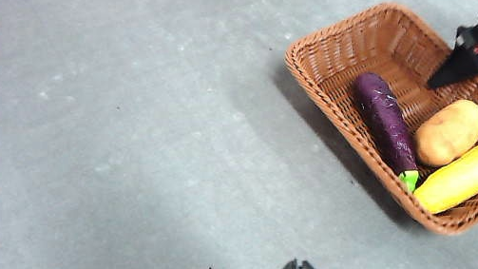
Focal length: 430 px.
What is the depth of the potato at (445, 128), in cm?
49.4
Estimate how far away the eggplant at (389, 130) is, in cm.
49.3
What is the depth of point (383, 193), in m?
0.505
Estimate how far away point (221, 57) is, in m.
0.601
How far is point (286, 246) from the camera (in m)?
0.453
